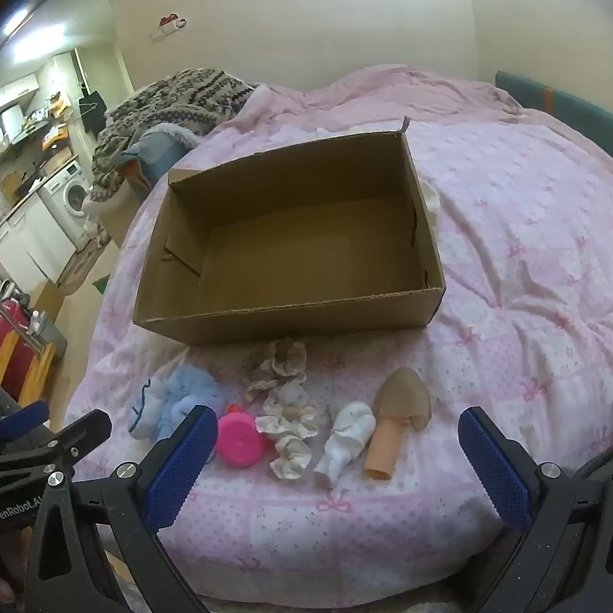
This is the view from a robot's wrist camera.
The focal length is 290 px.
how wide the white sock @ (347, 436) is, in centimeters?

Roughly 2.5 cm.

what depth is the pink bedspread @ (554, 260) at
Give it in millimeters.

It's 293 mm away.

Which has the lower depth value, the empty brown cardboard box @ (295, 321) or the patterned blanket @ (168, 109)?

The empty brown cardboard box, I think.

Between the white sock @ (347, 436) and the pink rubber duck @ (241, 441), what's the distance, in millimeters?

roughly 85 mm

